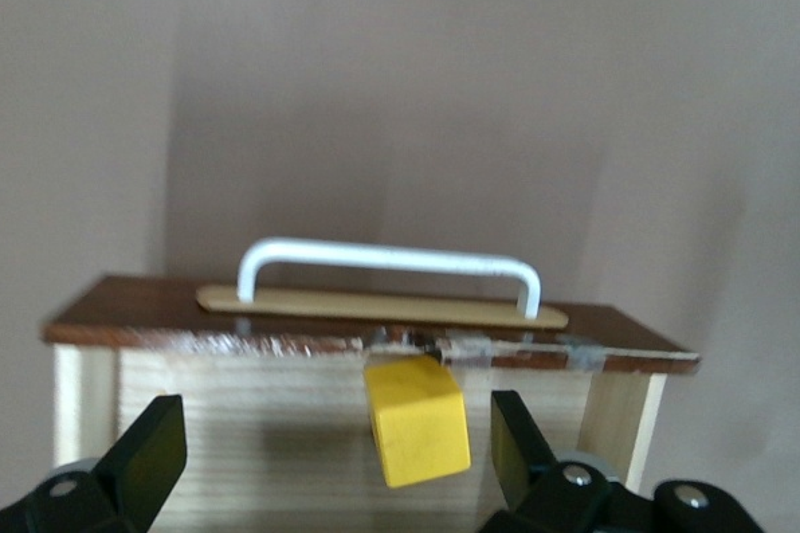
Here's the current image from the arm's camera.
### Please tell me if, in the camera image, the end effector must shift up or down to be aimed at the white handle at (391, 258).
Up

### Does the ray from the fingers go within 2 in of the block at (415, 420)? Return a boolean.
False

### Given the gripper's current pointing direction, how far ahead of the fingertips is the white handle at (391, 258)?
4.2 in

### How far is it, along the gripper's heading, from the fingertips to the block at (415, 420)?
3.6 in

